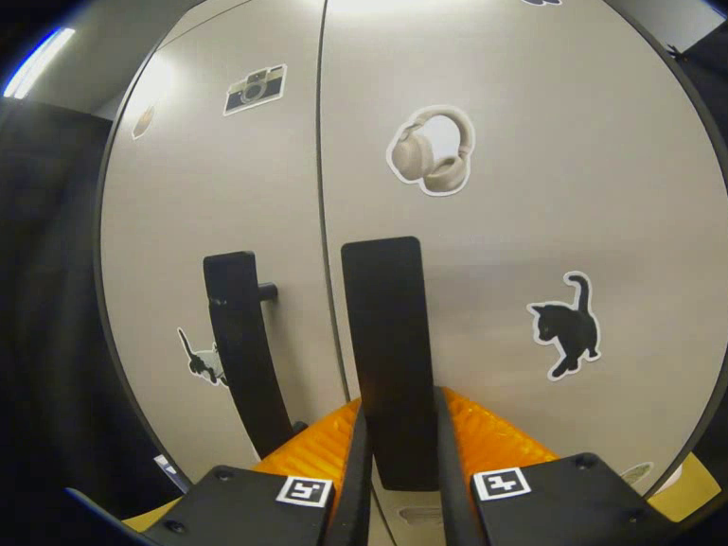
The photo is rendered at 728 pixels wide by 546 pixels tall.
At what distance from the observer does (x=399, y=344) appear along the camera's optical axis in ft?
0.357

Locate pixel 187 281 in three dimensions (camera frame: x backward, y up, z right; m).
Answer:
(-0.184, -0.007, -0.121)

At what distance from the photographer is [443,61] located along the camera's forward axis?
0.130 metres

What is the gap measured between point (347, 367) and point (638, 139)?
21.9 cm

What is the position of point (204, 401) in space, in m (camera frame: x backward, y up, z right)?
(-0.193, -0.113, -0.127)

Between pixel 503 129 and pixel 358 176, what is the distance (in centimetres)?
7.9

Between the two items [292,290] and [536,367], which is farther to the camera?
[292,290]

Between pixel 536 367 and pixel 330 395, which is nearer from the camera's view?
pixel 536 367

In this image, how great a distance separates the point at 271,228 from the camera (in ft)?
0.534

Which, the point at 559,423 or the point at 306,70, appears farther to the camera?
the point at 306,70

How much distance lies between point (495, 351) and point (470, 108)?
0.141 metres

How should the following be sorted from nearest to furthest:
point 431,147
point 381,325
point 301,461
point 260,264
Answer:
1. point 301,461
2. point 381,325
3. point 431,147
4. point 260,264

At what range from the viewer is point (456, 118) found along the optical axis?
0.131 meters

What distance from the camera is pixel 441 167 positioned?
0.135 meters

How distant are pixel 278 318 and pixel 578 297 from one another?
0.158m

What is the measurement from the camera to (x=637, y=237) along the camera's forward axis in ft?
0.347

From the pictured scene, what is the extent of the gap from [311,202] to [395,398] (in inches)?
4.55

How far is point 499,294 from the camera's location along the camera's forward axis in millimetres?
131

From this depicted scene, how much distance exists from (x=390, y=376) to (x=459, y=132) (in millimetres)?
131

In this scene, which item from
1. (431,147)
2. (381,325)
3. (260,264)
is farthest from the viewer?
(260,264)

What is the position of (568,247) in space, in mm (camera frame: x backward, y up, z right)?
(-119, 13, 96)

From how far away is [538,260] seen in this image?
124 millimetres

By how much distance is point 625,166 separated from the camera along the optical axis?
10.4 cm
